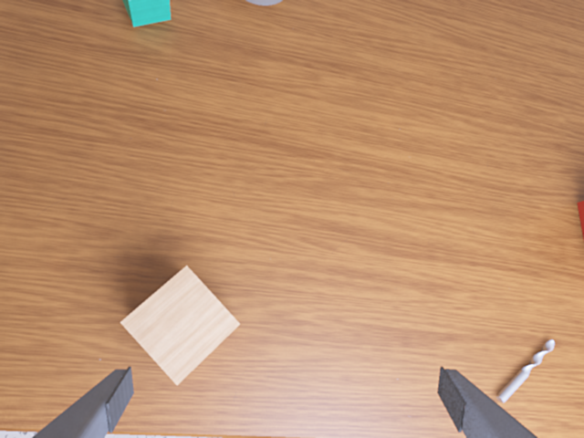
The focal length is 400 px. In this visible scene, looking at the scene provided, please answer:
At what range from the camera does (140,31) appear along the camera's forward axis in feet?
0.938

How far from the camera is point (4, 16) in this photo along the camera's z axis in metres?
0.265

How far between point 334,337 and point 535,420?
0.521 ft

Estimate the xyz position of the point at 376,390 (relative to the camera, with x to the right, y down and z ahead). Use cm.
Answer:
(5.5, 11.2, 26.1)

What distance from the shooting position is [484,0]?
378 mm

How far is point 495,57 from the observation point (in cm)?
36.2

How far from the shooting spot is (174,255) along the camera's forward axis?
0.828 feet

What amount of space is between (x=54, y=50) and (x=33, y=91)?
1.31 inches

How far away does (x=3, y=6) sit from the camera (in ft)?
0.875

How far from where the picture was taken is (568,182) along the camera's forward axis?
1.132 feet

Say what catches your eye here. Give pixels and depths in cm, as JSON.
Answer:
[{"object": "cube", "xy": [181, 324], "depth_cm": 20.4}]

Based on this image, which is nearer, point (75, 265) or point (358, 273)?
point (75, 265)

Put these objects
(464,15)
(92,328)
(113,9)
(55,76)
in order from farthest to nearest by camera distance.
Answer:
(464,15)
(113,9)
(55,76)
(92,328)

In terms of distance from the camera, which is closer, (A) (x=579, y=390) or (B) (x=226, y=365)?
(B) (x=226, y=365)

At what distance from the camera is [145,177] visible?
0.261 metres

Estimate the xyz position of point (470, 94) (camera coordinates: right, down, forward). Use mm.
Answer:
(154, -107, 344)

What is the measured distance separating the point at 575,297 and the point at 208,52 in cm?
34.2

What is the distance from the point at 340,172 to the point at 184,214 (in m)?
0.116
